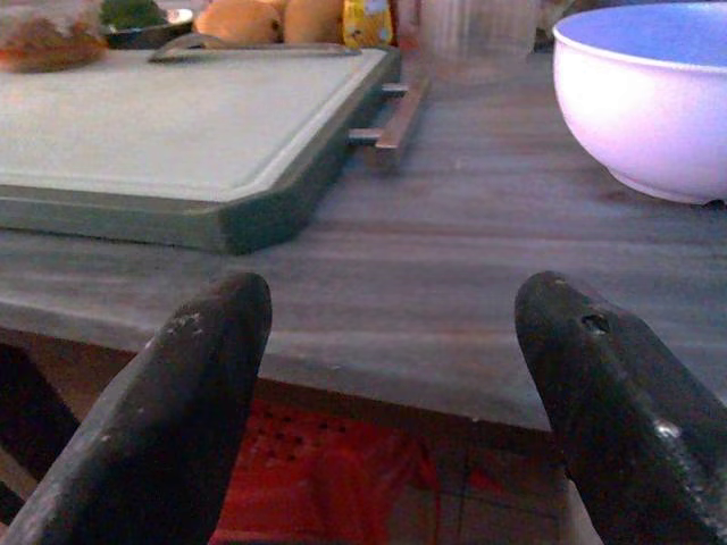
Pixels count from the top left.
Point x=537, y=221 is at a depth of 7.7 in.
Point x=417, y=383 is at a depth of 5.5 in.
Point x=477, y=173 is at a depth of 9.3 in.
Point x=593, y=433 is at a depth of 2.7 in.
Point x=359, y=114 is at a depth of 10.9 in.
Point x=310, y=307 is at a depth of 6.5 in.
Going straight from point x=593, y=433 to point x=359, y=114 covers 9.5 in.
